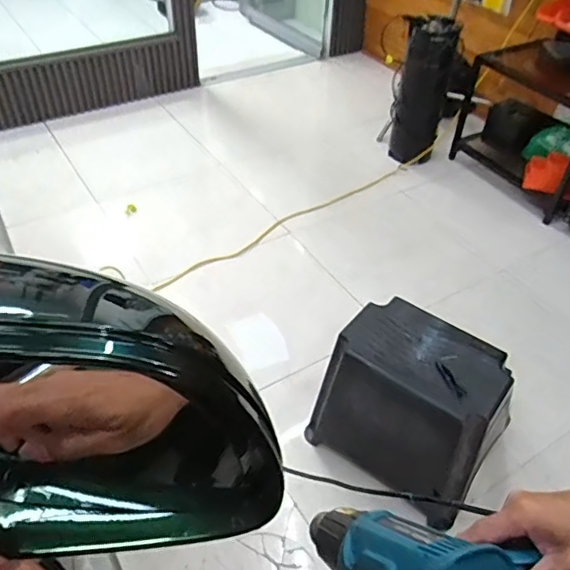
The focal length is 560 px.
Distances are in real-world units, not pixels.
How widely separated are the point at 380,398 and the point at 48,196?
1693mm

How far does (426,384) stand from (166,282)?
1.113 m

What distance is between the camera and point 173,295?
2.036 metres

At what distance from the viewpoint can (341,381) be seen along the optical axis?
133.7cm

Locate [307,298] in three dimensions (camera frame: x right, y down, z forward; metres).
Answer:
(0.082, 0.048, 2.065)

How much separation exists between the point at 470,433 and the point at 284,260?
3.643 feet

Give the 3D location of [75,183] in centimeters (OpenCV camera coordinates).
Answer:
(-89.9, -43.7, 239.4)

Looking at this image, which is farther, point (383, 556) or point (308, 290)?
point (308, 290)

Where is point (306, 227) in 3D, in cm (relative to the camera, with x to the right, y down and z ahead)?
(8.7, -23.3, 228.0)

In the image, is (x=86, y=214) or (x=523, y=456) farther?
(x=86, y=214)

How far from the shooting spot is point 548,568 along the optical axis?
390 mm

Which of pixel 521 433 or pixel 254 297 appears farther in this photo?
pixel 254 297

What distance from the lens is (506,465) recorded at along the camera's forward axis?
4.991ft

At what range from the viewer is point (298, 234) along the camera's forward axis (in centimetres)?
225.2

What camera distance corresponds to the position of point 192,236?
2462mm

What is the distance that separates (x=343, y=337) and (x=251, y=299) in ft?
2.409

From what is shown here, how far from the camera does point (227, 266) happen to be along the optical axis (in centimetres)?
213.9

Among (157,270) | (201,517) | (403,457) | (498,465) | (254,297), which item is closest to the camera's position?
(201,517)

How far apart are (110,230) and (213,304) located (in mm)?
652

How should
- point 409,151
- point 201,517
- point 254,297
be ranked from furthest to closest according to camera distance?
point 409,151 → point 254,297 → point 201,517

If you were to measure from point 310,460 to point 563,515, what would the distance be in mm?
1233

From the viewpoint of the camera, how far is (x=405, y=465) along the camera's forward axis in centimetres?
134.9

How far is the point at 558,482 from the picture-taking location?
152.4cm
